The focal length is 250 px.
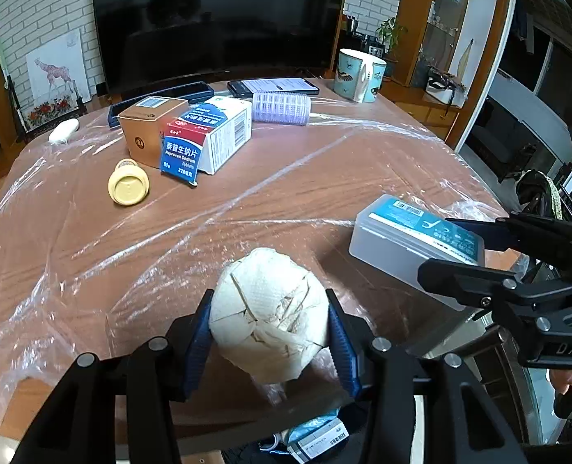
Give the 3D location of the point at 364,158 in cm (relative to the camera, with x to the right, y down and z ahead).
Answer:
(9.2, -8.5, 27.4)

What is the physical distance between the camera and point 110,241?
16.6 cm

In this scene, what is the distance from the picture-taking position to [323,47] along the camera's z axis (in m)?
1.15

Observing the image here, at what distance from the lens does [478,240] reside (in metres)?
0.12

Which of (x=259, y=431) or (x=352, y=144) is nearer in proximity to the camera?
(x=259, y=431)

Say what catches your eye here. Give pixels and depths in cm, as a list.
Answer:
- table (311,182): 23.3 cm
- curler (280,108): 28.0 cm
- floss box (410,235): 12.1 cm
- pill box (210,137): 19.4 cm
- crumpled paper wad (271,311): 10.1 cm
- brown box (152,126): 18.4 cm

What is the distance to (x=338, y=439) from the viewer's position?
30.2 centimetres

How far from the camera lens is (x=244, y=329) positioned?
9.5 centimetres

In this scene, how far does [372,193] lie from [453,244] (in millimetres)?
129

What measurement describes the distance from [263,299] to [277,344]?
2.0 cm

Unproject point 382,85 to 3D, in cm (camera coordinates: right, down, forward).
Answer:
(72.8, -107.2, 153.2)

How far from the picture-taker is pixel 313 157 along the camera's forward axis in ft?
0.85

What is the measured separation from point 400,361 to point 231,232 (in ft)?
0.49

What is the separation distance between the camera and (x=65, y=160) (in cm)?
22.1

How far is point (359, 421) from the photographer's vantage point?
0.32 meters

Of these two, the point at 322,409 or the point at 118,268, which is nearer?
the point at 322,409

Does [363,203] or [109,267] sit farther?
[363,203]

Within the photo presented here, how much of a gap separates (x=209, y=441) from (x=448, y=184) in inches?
13.72
